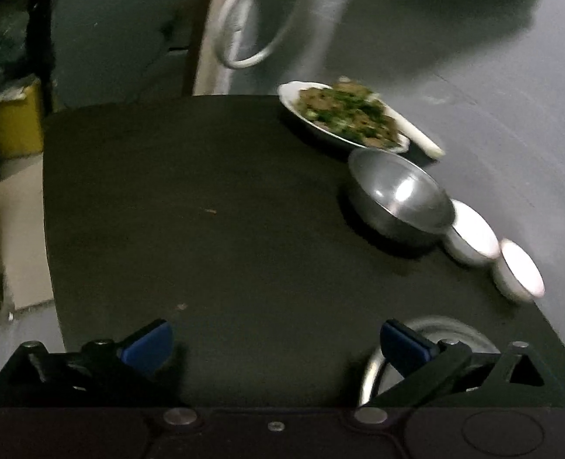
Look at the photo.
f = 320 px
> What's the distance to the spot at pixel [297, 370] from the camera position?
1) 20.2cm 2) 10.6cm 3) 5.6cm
1)
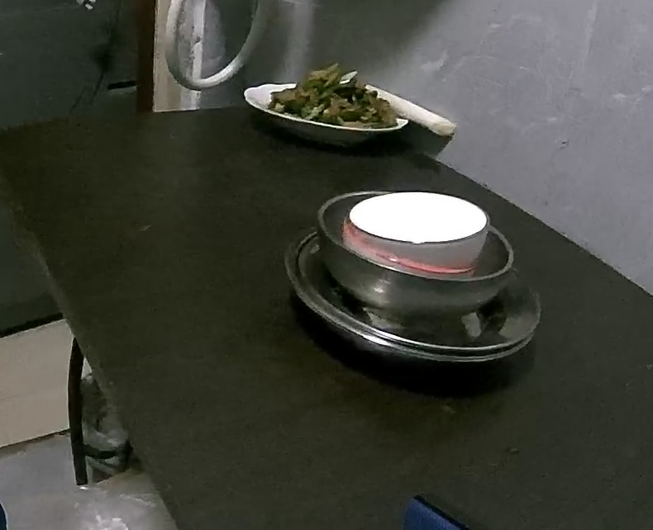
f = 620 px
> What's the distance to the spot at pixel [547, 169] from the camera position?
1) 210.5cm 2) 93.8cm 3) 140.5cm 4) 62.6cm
4)
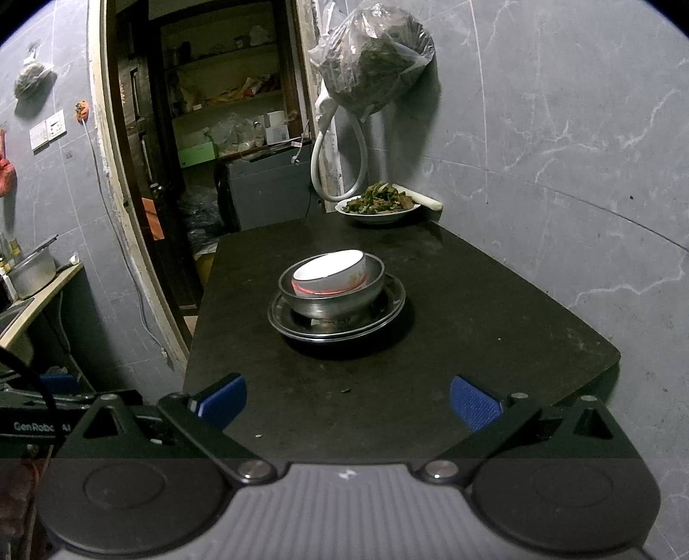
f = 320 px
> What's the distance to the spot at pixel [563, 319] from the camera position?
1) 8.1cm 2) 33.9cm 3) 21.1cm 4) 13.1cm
2)
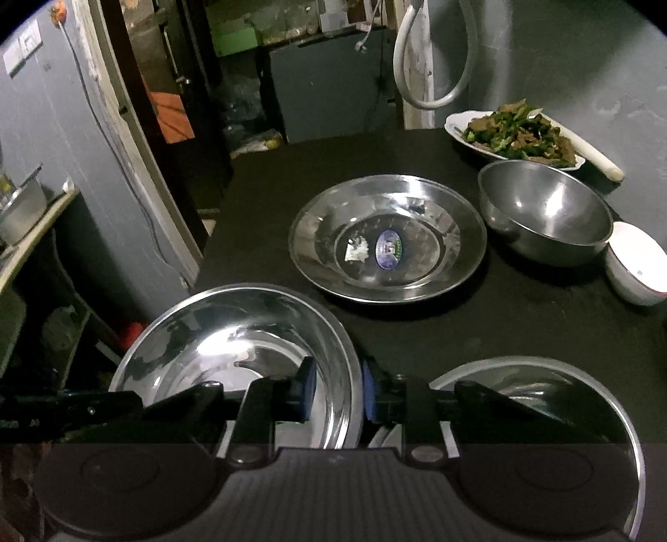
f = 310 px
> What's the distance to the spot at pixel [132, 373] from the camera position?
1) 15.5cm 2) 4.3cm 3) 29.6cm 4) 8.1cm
1)
